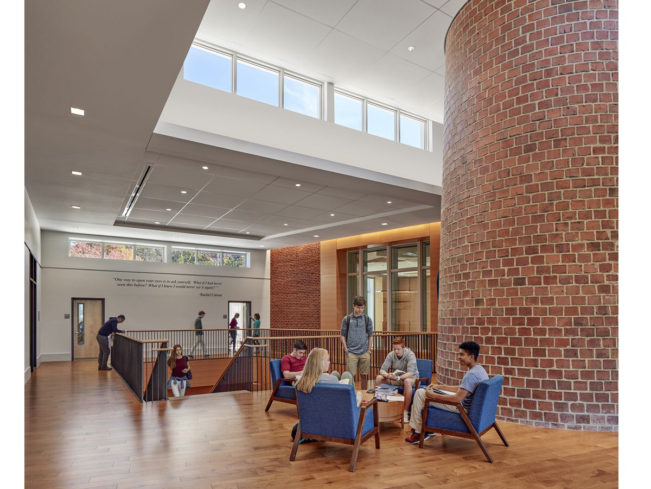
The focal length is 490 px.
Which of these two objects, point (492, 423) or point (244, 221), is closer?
point (492, 423)

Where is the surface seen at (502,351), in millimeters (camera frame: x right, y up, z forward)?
(2101, -1270, 5810)

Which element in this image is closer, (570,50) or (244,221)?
(570,50)

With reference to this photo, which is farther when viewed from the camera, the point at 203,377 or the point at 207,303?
the point at 207,303

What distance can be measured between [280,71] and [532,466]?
7.40 meters

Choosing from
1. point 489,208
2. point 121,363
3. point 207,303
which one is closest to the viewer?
point 489,208

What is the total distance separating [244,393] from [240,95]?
496 centimetres

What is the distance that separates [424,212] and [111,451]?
898 centimetres

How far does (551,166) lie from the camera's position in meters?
5.60

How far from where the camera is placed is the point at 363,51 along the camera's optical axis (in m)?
8.26

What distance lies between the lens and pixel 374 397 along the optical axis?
5.00m

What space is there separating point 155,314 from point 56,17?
46.1ft

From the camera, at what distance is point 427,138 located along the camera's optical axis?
433 inches

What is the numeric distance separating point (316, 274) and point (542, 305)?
12740 millimetres

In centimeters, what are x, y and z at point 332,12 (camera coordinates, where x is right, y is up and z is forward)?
(10, 336, 707)

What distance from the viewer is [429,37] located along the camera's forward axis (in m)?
7.70

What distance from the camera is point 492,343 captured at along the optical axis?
19.4 ft

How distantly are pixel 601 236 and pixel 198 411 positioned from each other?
17.8 feet

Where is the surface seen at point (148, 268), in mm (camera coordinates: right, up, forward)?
(-6114, -813, 16716)

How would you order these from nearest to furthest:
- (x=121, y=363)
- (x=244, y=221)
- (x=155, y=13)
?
1. (x=155, y=13)
2. (x=121, y=363)
3. (x=244, y=221)

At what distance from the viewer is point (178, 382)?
321 inches

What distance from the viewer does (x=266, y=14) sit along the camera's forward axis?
23.7 feet

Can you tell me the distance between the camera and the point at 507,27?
6003 mm
